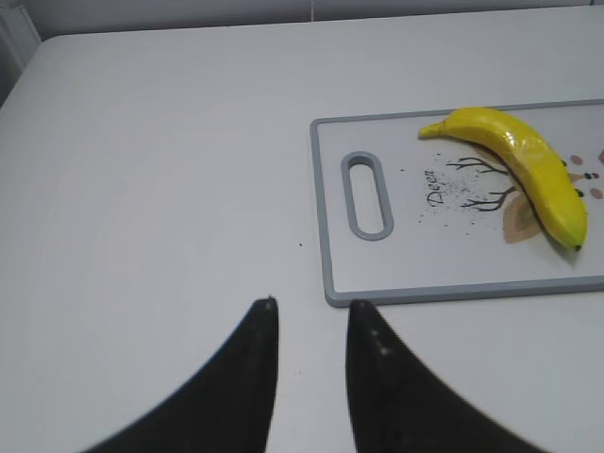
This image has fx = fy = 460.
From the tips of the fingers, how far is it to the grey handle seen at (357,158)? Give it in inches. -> roughly 14.2 in
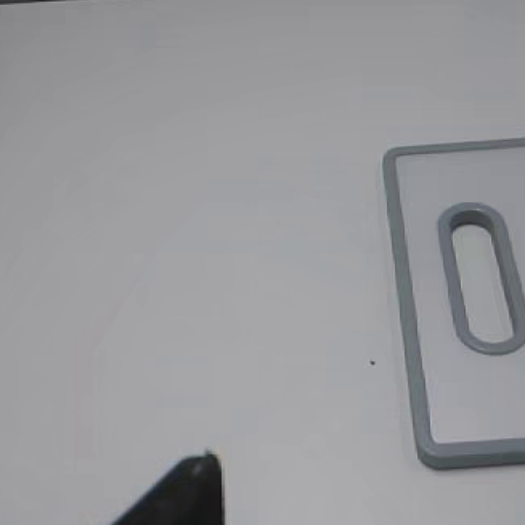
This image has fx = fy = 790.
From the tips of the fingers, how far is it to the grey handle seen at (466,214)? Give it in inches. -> roughly 14.2 in
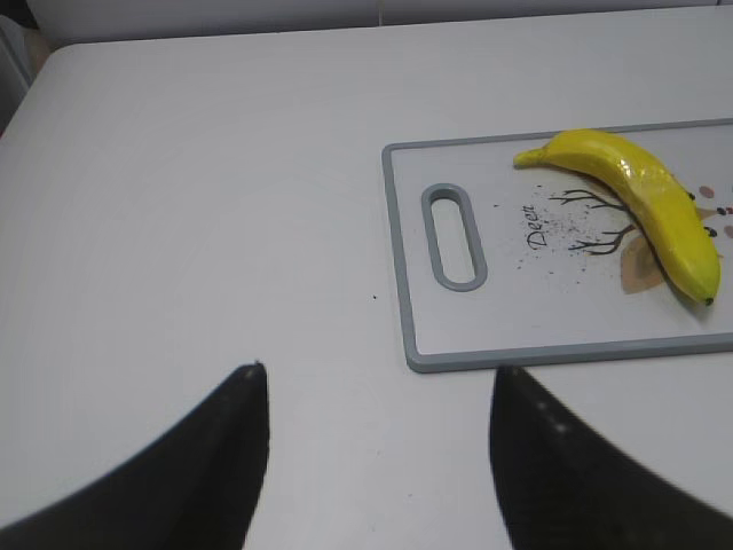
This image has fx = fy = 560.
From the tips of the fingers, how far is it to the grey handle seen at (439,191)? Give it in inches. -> roughly 14.2 in
